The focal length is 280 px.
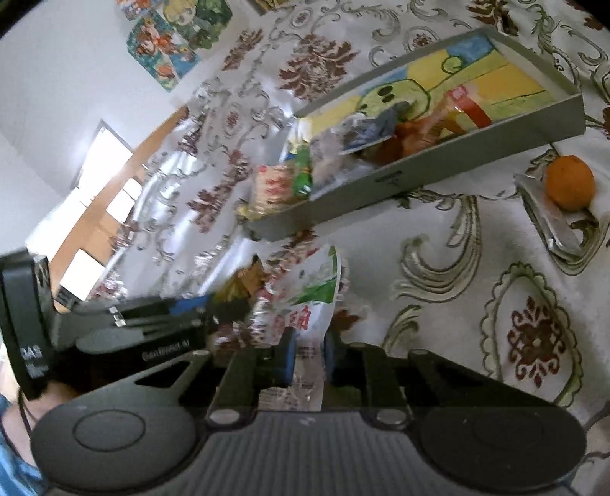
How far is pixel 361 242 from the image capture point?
0.210 metres

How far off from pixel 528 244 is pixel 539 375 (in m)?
0.064

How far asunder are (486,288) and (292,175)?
0.212 meters

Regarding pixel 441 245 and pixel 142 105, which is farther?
pixel 142 105

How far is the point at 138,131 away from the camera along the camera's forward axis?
1239mm

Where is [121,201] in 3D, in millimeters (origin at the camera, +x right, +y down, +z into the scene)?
(-485, -129, 632)

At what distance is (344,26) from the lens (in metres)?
0.423

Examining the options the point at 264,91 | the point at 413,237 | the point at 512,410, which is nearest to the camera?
the point at 512,410

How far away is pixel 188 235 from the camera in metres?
0.428

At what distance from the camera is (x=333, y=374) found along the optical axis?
0.088 m

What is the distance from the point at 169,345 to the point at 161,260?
11.17 inches

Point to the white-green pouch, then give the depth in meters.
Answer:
(305, 302), 0.157 meters

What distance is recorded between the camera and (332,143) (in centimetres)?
28.1

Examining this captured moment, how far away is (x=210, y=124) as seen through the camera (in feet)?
1.915

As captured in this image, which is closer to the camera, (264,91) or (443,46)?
(443,46)

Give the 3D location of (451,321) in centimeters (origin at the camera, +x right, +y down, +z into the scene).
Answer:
(8.1, 4.0, 13.9)

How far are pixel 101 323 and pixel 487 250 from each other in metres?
0.258

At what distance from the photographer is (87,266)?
0.549 m
